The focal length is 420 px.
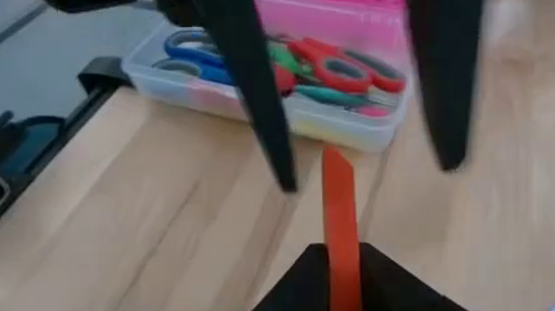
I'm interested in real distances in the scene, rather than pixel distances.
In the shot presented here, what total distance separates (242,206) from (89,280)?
10.1 cm

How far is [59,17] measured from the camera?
6.741 ft

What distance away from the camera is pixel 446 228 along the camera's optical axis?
248 mm

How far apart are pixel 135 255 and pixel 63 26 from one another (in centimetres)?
206.6

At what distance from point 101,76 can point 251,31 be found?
307 mm

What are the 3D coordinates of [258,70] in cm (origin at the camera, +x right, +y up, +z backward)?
(-0.4, 1.9, -9.6)

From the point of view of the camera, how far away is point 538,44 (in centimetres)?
36.4

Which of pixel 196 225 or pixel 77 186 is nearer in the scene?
pixel 196 225

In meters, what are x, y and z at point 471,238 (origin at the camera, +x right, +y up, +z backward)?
(0.117, -0.050, -0.242)

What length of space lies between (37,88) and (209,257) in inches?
68.41

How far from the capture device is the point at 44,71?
1.77 meters

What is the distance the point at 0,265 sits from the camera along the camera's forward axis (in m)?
0.26

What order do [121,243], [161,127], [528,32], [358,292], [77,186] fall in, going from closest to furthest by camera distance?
[358,292], [121,243], [77,186], [161,127], [528,32]

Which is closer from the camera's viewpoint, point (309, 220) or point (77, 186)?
point (309, 220)

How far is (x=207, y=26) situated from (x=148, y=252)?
7.44 inches

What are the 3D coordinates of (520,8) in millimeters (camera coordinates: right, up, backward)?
(236, 143, -404)

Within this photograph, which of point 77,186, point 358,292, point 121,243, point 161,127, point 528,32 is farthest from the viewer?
point 528,32

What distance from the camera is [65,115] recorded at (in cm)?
34.4

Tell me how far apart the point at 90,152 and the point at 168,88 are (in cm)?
7.4

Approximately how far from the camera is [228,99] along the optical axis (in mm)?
302

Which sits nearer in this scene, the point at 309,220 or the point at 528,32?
the point at 309,220

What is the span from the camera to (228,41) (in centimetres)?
9.7

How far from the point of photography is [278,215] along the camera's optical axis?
0.26 meters
